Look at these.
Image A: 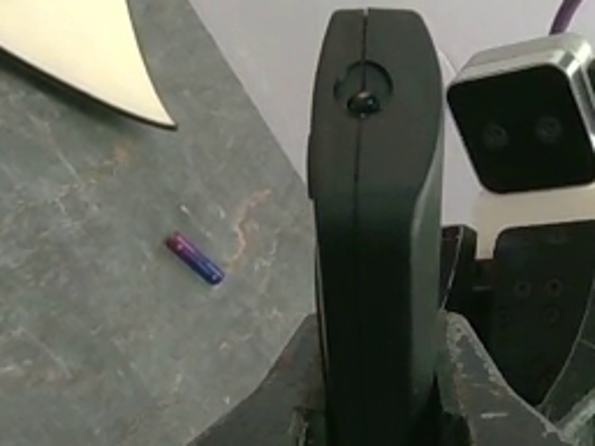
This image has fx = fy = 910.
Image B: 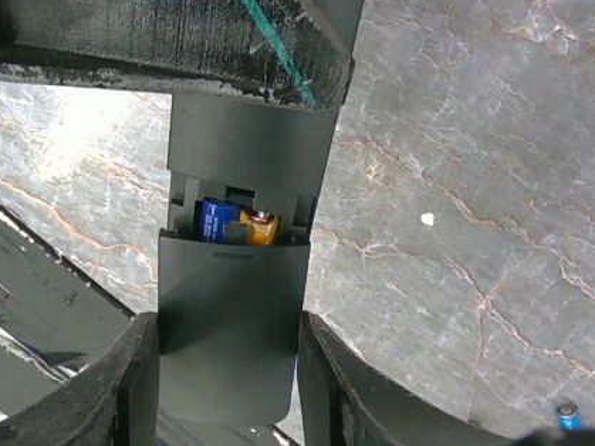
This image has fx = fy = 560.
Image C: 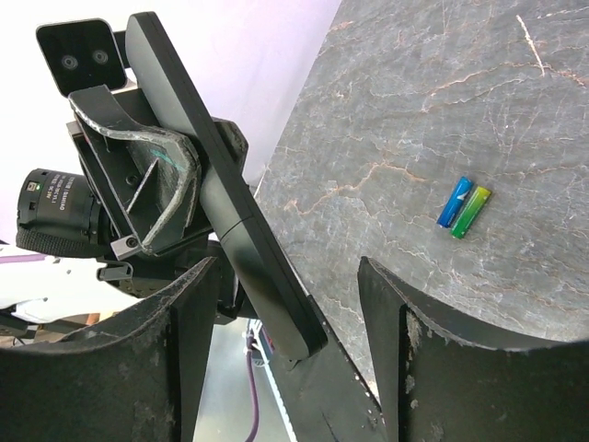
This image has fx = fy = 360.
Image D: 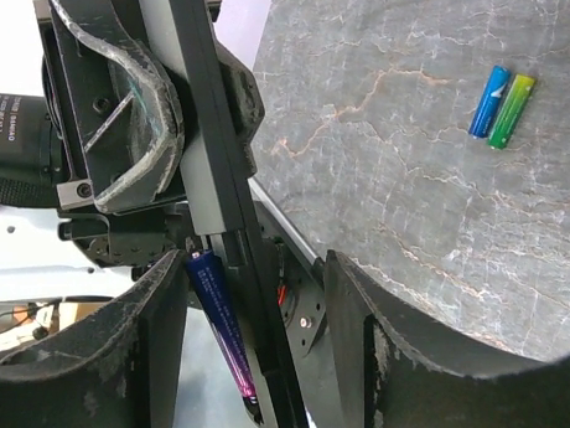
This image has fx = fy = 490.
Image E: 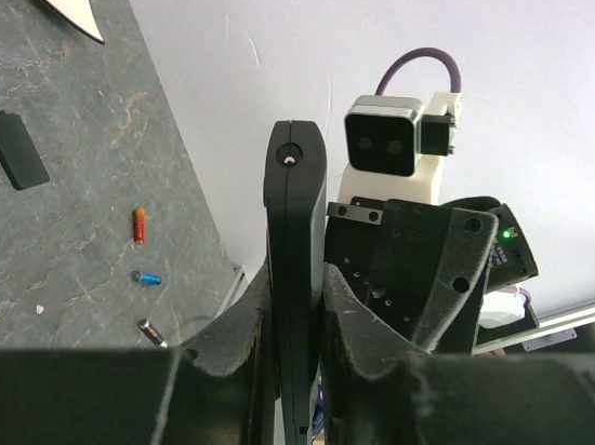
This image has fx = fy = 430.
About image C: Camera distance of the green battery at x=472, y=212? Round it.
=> The depth is 27cm.
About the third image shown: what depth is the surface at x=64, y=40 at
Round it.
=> Roughly 21cm from the viewpoint.
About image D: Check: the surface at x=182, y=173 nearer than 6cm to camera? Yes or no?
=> no
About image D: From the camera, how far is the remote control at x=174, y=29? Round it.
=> Roughly 12cm.
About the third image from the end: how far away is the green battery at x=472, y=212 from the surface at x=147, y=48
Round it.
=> Just about 24cm.
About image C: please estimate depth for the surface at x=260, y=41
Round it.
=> 60cm.
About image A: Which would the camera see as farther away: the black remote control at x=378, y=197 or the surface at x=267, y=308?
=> The more distant is the surface at x=267, y=308.
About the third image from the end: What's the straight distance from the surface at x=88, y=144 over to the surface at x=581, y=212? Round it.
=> That's roughly 30cm.
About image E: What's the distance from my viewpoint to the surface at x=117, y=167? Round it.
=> I'd estimate 48cm.
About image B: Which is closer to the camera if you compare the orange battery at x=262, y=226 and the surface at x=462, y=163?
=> The orange battery at x=262, y=226, I think.
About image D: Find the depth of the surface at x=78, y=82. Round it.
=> It's 18cm away.
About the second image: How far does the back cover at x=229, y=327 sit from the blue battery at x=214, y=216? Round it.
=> The distance is about 3cm.
